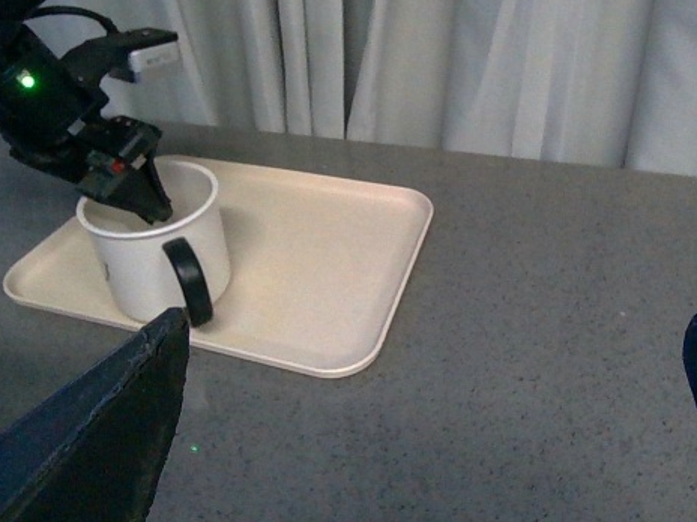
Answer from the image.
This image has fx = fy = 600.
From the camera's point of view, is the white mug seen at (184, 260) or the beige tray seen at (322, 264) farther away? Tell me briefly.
The beige tray, by depth.

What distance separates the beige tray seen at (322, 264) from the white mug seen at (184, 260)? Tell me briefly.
approx 13.3 cm

